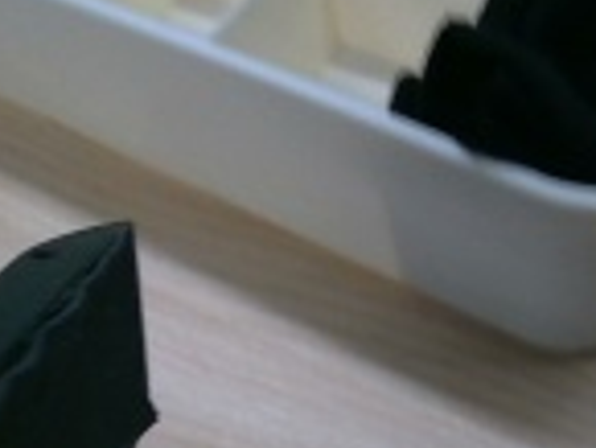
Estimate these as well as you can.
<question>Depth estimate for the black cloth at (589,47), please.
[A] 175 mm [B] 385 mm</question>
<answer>[A]</answer>
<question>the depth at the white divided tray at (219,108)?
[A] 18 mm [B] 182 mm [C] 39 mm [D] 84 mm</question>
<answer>[B]</answer>
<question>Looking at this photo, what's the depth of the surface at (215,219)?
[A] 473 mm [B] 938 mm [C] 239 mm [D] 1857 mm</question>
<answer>[C]</answer>
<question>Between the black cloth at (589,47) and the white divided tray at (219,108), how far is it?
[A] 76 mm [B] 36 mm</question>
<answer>[A]</answer>
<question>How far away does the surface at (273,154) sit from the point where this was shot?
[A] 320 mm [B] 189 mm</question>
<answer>[B]</answer>
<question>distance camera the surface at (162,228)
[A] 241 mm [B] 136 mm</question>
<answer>[A]</answer>
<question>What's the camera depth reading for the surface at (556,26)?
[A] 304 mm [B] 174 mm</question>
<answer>[B]</answer>
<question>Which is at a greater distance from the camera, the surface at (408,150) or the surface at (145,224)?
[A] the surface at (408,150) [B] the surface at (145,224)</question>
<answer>[B]</answer>
